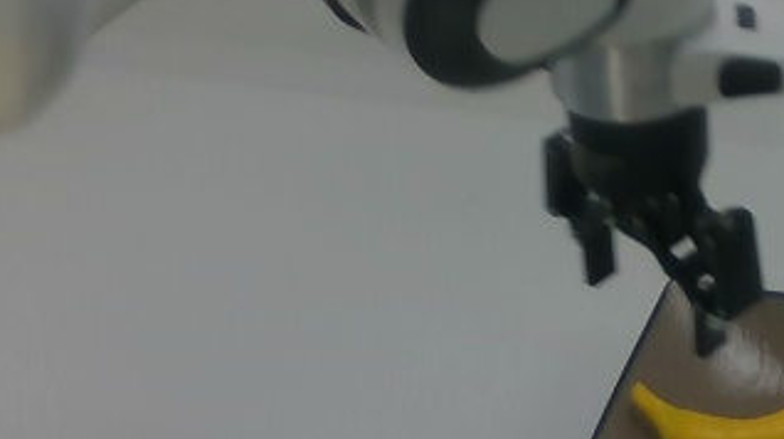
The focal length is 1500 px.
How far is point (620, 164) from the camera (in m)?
0.763
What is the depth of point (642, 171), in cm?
76.5
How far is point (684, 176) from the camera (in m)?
0.776
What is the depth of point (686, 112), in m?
0.757
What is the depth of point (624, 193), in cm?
77.5
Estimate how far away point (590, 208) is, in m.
0.838
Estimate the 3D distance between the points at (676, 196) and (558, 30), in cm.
15.9
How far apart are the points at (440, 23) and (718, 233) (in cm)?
21.2
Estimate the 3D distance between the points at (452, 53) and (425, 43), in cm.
1.2
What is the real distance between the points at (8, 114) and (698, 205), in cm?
37.9
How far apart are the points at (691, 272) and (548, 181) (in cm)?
11.1
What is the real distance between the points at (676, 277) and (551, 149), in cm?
10.6
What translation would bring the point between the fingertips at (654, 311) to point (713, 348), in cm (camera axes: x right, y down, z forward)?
3.0, 1.7, -4.3
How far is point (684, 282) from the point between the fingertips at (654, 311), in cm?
7.0
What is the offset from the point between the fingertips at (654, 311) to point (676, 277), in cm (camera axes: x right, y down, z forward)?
0.7, -2.4, -7.1
